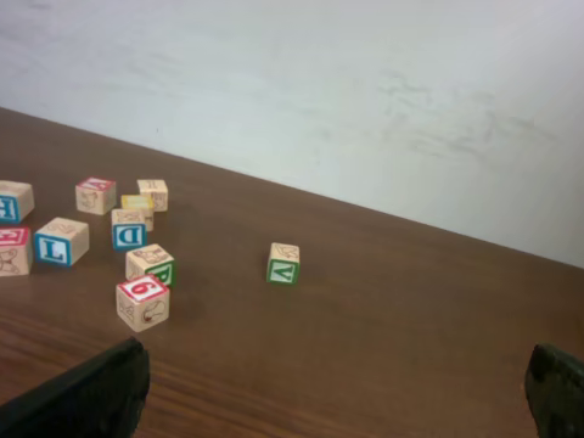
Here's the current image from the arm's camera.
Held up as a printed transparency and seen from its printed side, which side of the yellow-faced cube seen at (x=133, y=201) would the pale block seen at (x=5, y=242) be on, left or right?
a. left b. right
a
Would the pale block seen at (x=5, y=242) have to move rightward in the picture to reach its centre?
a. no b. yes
b
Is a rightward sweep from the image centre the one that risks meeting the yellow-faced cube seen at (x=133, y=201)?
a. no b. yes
a
